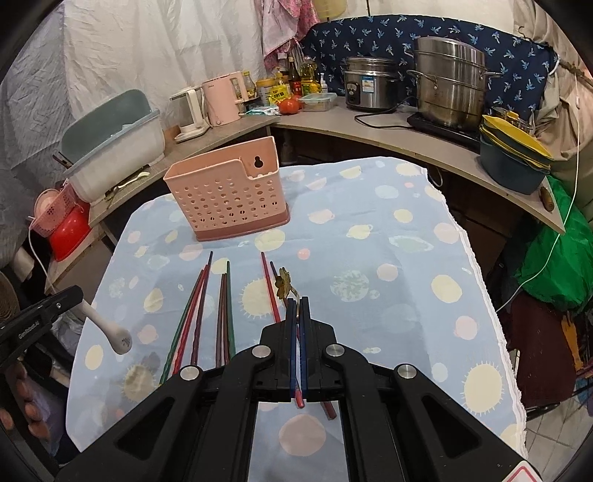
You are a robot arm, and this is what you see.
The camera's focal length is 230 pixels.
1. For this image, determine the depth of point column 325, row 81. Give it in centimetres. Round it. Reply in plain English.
The depth of point column 325, row 81 is 120 cm.
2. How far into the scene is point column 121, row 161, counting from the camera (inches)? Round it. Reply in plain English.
In this image, the depth of point column 121, row 161 is roughly 22 in.
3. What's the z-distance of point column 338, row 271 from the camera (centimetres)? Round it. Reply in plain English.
Point column 338, row 271 sits 32 cm from the camera.
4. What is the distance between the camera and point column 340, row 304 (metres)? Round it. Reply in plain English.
The distance between the lens and point column 340, row 304 is 0.29 m.
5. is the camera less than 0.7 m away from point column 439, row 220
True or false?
True.
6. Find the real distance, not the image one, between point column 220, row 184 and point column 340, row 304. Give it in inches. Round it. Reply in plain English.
The distance of point column 220, row 184 from point column 340, row 304 is about 10 in.
